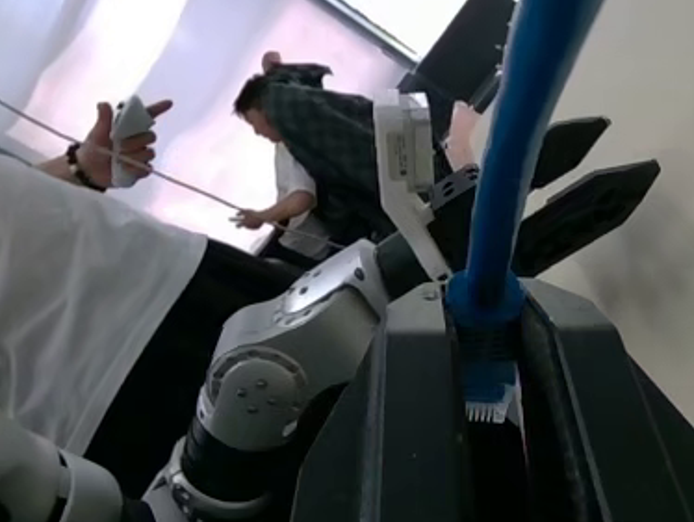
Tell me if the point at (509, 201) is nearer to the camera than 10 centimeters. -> Yes
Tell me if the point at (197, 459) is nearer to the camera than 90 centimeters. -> Yes
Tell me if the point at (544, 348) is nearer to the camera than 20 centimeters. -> Yes
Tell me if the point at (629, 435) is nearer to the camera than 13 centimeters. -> Yes
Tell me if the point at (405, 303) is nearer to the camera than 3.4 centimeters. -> No
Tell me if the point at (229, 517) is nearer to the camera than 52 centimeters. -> Yes
